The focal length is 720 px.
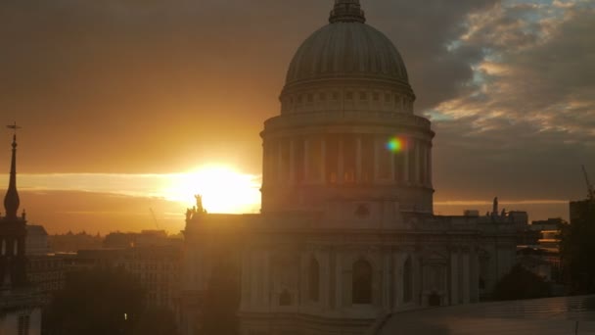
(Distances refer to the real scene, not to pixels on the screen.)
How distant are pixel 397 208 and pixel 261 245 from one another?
14.6 metres

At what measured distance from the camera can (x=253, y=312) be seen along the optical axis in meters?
73.7

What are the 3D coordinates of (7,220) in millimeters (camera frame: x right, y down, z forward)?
(-21685, 3986, 54000)

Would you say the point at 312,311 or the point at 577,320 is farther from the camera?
the point at 312,311

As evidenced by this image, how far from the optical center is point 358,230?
7081 cm

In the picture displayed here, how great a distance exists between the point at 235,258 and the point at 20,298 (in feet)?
96.7

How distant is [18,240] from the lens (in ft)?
179

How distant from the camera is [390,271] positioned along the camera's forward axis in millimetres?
71500

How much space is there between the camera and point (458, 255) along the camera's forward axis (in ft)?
249

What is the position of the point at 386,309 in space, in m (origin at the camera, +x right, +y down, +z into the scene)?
(8.68, 13.86, 70.81)

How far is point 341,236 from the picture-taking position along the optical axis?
71000mm

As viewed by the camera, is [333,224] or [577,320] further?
[333,224]

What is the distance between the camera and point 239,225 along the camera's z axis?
76.8 metres

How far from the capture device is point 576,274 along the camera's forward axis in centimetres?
6881

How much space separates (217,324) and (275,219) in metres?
12.3

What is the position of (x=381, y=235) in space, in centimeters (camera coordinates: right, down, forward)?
(824, 670, 7112)

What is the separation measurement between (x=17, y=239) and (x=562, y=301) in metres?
38.8

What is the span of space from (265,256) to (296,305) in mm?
5908

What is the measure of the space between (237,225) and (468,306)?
132 ft

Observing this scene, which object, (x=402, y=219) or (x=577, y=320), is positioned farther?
(x=402, y=219)

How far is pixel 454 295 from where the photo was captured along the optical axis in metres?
75.1
